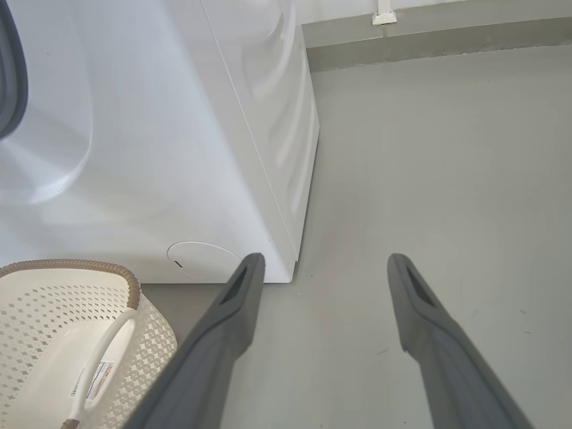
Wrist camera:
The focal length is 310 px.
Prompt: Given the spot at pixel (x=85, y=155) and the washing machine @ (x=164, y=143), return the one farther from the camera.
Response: The spot at pixel (x=85, y=155)

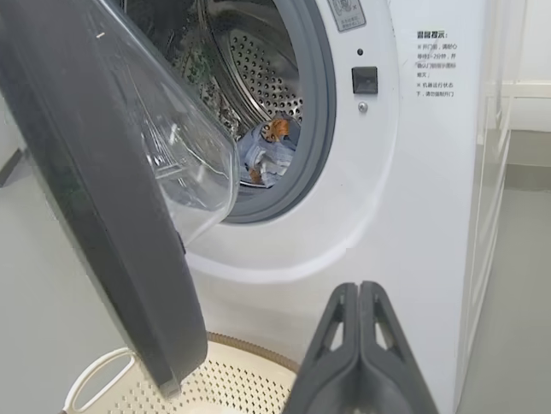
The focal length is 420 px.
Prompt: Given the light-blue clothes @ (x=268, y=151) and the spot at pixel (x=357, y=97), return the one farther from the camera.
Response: The light-blue clothes @ (x=268, y=151)

